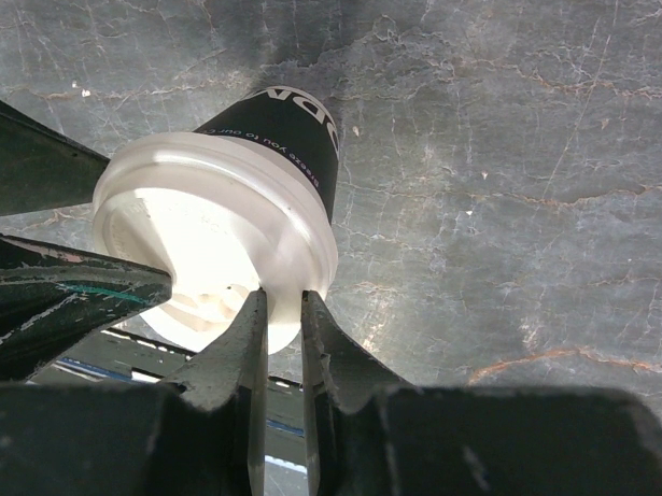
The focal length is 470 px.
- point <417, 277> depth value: 30.4 centimeters
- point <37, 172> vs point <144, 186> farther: Point <37, 172>
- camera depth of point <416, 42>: 22.4 centimeters
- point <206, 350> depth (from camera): 9.3 centimeters
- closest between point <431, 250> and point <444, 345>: Point <431, 250>
